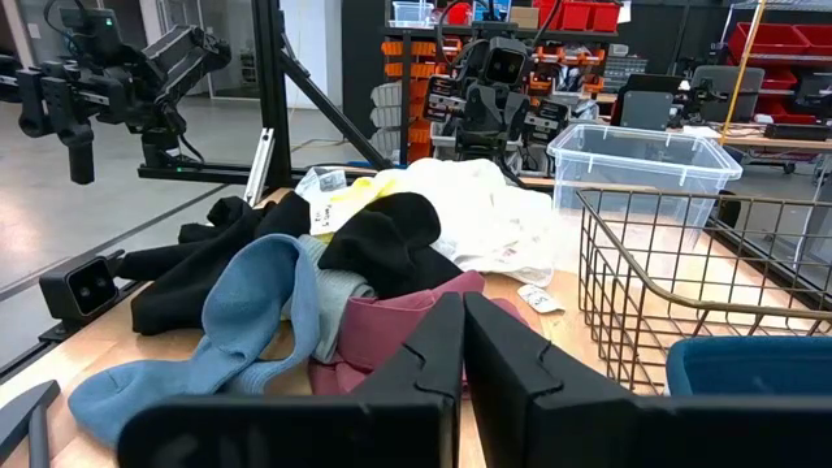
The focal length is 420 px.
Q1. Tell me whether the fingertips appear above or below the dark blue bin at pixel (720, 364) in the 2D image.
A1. Above

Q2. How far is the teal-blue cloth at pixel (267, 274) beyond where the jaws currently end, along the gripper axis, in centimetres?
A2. 18.0

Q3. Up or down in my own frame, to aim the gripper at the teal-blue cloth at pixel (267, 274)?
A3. down

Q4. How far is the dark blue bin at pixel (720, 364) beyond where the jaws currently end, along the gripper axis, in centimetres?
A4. 5.0

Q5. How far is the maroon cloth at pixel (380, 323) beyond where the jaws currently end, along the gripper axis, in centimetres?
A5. 17.2

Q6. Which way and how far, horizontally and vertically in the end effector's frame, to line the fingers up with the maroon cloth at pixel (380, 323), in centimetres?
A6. 3.8 left, 11.3 down

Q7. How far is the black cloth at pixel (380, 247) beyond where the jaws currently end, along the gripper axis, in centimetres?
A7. 25.4

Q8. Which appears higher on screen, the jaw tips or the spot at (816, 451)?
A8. The jaw tips

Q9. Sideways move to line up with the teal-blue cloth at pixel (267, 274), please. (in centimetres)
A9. 12.0 left

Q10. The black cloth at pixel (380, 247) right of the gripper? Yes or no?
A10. No

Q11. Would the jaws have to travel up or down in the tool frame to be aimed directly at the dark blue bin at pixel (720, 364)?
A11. down

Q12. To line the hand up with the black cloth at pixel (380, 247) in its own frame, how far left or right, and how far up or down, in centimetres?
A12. 4.4 left, 8.7 down

